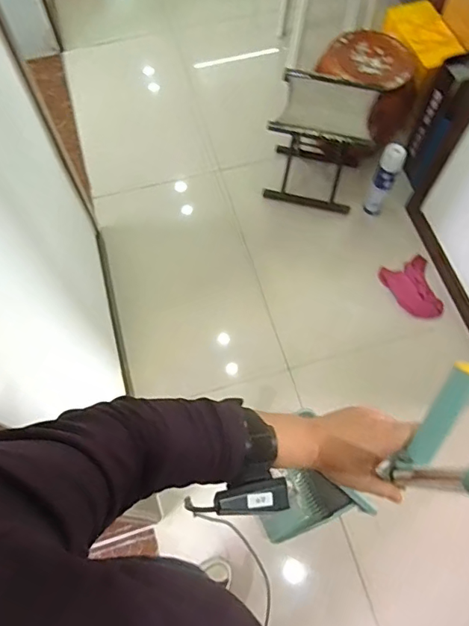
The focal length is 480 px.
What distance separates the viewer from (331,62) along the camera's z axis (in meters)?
1.58

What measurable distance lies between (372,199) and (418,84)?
1.310 ft

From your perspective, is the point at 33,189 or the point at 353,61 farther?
the point at 353,61

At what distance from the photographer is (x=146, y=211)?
1.88m

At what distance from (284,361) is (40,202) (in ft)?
2.72

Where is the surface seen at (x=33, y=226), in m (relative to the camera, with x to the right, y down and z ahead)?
(-0.366, -0.157, 0.880)

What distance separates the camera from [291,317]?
1984 mm

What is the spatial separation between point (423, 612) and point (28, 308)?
119.1 centimetres

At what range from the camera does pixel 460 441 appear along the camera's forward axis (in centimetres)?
144.3

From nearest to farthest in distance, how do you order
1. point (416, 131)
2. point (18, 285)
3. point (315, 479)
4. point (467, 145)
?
point (18, 285), point (315, 479), point (467, 145), point (416, 131)

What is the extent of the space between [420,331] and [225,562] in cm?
91.2

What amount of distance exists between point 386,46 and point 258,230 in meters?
0.76

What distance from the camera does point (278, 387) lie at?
1431mm

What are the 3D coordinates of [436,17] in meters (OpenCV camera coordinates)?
(0.736, -1.077, 1.765)

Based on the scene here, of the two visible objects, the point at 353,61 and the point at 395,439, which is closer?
the point at 395,439

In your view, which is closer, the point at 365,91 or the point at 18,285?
the point at 18,285

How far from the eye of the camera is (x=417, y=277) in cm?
157.0

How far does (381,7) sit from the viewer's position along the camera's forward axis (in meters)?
1.83

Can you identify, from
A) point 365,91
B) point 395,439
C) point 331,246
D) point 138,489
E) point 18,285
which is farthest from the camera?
point 331,246

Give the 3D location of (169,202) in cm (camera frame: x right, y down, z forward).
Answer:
(-25.8, -43.8, 191.2)

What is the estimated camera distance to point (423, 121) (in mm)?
1565

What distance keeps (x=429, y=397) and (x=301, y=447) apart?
122.4cm

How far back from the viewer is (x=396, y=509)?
1307mm
